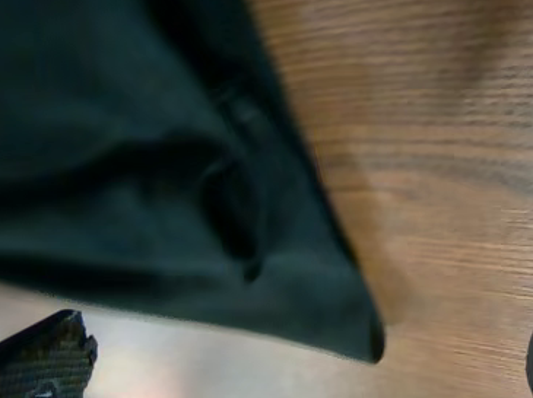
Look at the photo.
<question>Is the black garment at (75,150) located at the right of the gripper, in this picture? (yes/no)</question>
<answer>No</answer>
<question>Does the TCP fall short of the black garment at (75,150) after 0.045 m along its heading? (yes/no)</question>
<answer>Yes</answer>
